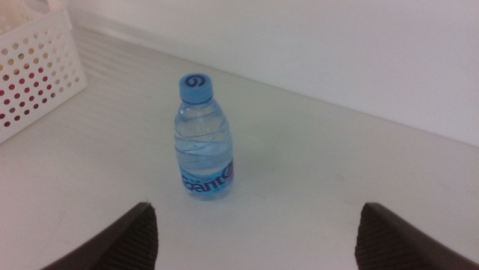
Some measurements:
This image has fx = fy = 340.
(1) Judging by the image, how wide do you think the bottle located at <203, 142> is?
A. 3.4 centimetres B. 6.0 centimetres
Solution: B. 6.0 centimetres
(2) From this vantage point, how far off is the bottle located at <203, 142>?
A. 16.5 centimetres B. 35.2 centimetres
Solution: B. 35.2 centimetres
